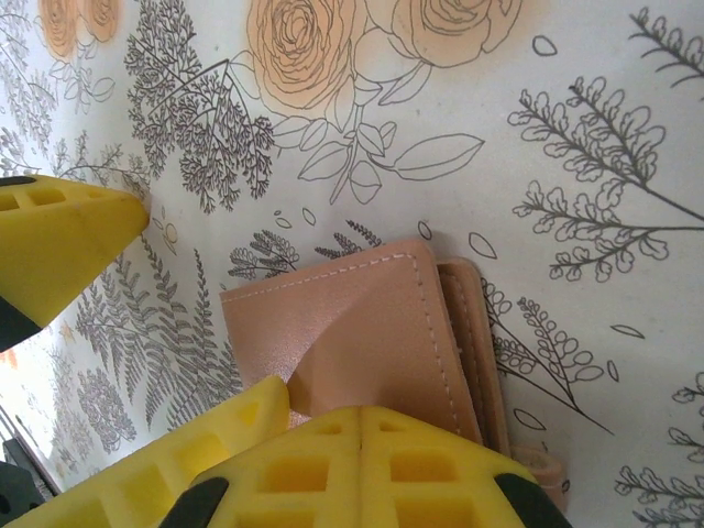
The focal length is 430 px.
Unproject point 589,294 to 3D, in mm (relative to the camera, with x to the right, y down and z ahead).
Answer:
(42, 5, 76)

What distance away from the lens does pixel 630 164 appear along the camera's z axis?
0.068 meters

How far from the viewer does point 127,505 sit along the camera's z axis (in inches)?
3.20

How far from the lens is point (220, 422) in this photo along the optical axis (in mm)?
98

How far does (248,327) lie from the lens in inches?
4.85

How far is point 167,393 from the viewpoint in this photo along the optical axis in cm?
18.8

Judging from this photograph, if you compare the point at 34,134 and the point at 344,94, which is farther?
the point at 34,134

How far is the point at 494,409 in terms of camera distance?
3.48 inches

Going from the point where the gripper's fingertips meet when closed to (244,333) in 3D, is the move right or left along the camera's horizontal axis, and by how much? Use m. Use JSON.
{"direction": "left", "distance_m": 0.033}

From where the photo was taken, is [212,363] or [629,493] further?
[212,363]

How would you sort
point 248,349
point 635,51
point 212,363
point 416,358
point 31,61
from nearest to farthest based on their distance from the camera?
point 635,51 → point 416,358 → point 248,349 → point 212,363 → point 31,61

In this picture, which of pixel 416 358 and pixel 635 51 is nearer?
pixel 635 51

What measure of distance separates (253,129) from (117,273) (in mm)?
118

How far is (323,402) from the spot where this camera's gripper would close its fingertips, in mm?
18

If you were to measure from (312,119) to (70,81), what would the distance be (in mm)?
148

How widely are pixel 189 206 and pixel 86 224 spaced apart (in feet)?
0.133

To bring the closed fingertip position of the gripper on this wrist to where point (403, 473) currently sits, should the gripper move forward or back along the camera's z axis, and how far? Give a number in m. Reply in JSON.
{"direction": "back", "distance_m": 0.020}

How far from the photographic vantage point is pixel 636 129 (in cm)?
6.7

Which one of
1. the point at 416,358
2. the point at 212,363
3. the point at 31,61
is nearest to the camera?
the point at 416,358

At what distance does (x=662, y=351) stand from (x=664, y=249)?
1.7cm

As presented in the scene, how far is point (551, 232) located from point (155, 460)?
0.298 ft

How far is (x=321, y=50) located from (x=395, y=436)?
3.41 inches

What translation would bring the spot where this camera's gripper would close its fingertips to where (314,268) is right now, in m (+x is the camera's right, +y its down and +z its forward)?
(-0.011, -0.034, 0.010)

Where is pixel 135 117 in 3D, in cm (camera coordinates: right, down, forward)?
(-8.2, -5.5, 16.0)

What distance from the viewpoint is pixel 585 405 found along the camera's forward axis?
80mm

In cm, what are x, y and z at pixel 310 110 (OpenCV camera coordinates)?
(-1.1, -3.8, 10.7)

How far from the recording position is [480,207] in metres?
0.085
